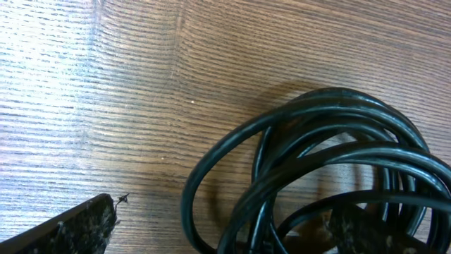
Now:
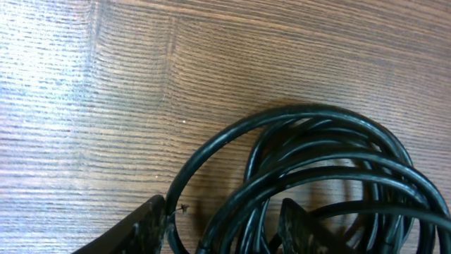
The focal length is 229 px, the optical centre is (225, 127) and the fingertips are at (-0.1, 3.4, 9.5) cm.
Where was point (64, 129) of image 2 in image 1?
[67, 106]
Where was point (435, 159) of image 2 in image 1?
[449, 150]
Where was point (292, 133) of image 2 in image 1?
[306, 117]
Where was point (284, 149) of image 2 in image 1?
[294, 134]
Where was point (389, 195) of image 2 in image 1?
[403, 184]
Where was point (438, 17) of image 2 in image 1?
out of view
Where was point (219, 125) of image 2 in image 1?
[229, 107]
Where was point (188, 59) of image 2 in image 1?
[198, 35]
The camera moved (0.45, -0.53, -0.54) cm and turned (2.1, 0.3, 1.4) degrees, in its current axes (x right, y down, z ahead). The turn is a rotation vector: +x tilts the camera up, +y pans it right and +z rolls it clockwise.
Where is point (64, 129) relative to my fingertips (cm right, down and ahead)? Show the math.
Same point in image 1: (67, 106)
Lens distortion: small
Without the rotation = (67, 106) rotated by (-2.1, -0.3, -1.4) degrees = (65, 118)
Shift in y = 118 - 129 = -11 px
Pixels from centre = 118 - 127 = -9 px
Depth = (focal length * move down - pixels from centre * move ahead) / shift = (229 * (-0.53) - (-9) * (-0.54)) / (-11) = (-121.37 - 4.86) / (-11) = -126.23 / (-11) = 11.5 cm
Right of the camera = (x - centre x) * depth / focal length = (64 - 225) * 11.5 / 229 = -8.1 cm
Down from the camera = (y - centre y) * depth / focal length = (129 - 127) * 11.5 / 229 = 0.1 cm
From the fingertips = (right, down, depth) - fingertips = (-8.1, 0.1, 11.5) - (-0.1, 3.4, 9.5) = (-8.0, -3.3, 2.0) cm
Between the fingers? no
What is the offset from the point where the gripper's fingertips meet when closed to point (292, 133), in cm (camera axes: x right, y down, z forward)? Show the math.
Same point in image 1: (306, 117)
Lens distortion: small
Without the rotation = (306, 117) rotated by (-2.1, -0.3, -1.4) degrees = (304, 123)
Shift in x = 304 - 292 = 12 px
Pixels from centre = 304 - 225 = 79 px
Depth = (focal length * move right - pixels from centre * move ahead) / shift = (229 * 0.45 - 79 * (-0.54)) / 12 = (103.05 - (-42.66)) / 12 = 145.71 / 12 = 12.1 cm
Right of the camera = (x - centre x) * depth / focal length = (292 - 225) * 12.1 / 229 = 3.5 cm
Down from the camera = (y - centre y) * depth / focal length = (133 - 127) * 12.1 / 229 = 0.3 cm
From the fingertips = (right, down, depth) - fingertips = (3.5, 0.3, 12.1) - (-0.1, 3.4, 9.5) = (3.6, -3.1, 2.6) cm
Between the fingers? no
